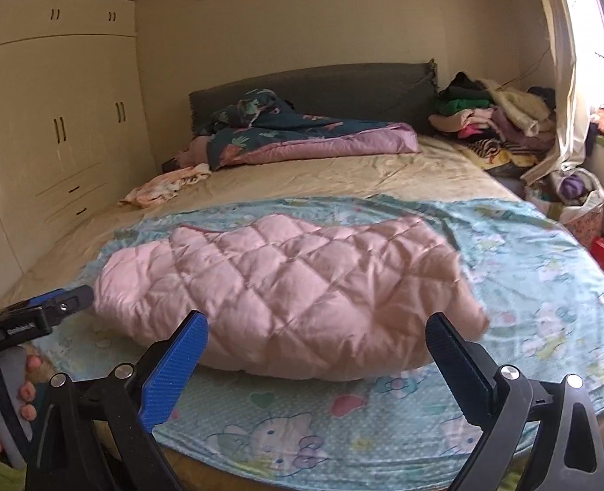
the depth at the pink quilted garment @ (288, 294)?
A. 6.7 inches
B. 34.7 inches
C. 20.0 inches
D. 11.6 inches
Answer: D
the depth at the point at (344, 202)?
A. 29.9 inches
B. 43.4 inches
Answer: A
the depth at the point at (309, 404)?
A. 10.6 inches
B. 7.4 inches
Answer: A
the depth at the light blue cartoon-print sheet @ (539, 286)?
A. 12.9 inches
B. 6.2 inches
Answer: A
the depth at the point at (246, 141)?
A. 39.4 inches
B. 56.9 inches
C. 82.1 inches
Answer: B
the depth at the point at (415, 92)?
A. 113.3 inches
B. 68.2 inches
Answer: B
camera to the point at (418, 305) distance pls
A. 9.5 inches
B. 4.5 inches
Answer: A
